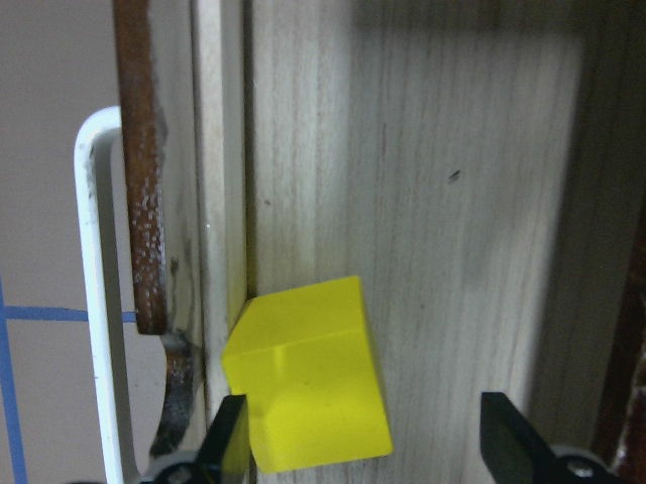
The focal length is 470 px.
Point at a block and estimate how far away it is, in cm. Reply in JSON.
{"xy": [299, 357], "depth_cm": 15.8}
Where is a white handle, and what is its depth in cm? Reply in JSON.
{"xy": [99, 130], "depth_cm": 15.5}
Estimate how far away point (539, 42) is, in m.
0.178
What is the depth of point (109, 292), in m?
0.173
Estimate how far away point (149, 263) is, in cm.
12.7
